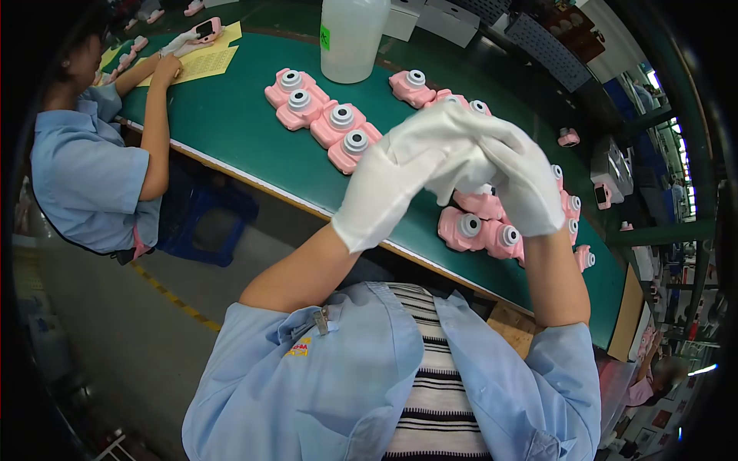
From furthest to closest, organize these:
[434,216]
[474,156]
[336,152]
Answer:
1. [434,216]
2. [336,152]
3. [474,156]

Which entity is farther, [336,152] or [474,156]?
[336,152]

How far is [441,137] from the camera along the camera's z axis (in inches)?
7.49

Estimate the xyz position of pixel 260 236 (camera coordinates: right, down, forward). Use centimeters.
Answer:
(-56.7, -2.5, 109.5)

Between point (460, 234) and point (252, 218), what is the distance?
94.0 cm

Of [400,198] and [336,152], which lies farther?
[336,152]

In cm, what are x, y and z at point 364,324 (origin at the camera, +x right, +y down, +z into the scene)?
(-0.9, 8.2, 22.3)

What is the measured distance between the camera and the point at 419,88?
1.137ft

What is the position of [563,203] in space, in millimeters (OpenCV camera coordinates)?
(433, -87, 402)

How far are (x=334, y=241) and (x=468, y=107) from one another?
336mm

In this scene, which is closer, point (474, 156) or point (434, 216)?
point (474, 156)

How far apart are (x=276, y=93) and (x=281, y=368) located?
0.378 m

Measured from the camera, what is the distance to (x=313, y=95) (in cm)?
31.3

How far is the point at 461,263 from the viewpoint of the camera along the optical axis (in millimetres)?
363

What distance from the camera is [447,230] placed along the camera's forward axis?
0.343m

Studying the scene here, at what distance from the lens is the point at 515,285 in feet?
1.249

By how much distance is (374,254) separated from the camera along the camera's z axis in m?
0.572

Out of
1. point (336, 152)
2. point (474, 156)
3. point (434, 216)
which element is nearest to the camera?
point (474, 156)

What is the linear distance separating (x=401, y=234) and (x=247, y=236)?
91.5 cm

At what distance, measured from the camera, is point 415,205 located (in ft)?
1.163

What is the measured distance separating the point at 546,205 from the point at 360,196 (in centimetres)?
17.2

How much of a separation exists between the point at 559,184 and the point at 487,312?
0.475 meters

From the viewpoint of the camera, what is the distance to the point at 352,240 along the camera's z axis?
0.216 metres
